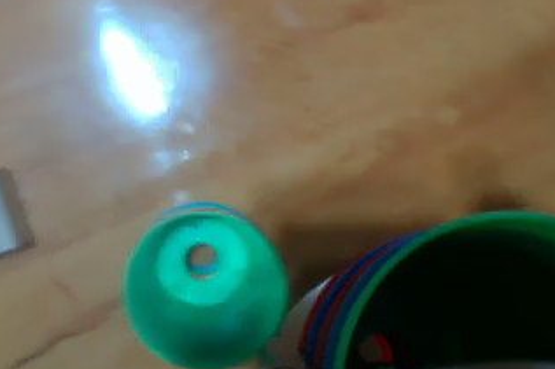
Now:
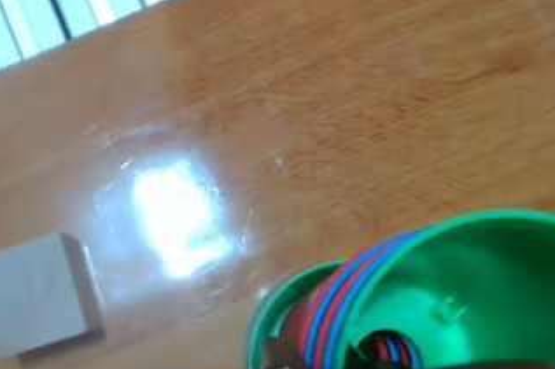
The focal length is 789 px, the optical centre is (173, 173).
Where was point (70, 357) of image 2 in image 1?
[7, 260]
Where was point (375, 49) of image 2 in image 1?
[254, 1]
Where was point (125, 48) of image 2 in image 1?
[40, 0]
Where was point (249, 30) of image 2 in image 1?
out of view
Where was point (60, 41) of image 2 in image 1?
out of view
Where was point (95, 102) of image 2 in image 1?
[17, 49]
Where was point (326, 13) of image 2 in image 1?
out of view
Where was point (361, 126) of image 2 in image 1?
[241, 68]
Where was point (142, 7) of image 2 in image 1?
out of view
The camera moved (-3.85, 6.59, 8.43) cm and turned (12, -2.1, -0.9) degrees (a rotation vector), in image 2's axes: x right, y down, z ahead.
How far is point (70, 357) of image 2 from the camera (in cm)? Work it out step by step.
Same point in image 1: (7, 260)
Lens distortion: small
Without the rotation = (7, 260) rotated by (-12, 2.1, 0.9) degrees = (27, 430)
Shift in y = 430 - 357 = 73 px
Pixels from centre = 430 - 173 = 257 px
Depth = (focal length · move down - pixels from centre · move ahead) / shift = (789 · 6.59 - 257 · 8.43) / 73 = (5199.51 - 2166.51) / 73 = 3033 / 73 = 41.5 cm
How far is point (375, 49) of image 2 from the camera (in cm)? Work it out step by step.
Same point in image 1: (254, 1)
Lens distortion: small
Without the rotation = (254, 1) rotated by (-12, 2.1, 0.9) degrees = (283, 170)
Shift in y = 170 - 49 = 121 px
Pixels from centre = 170 - 173 = -3 px
Depth = (focal length · move down - pixels from centre · move ahead) / shift = (789 · 6.59 - (-3) · 8.43) / 121 = (5199.51 - (-25.29)) / 121 = 5224.8 / 121 = 43.2 cm
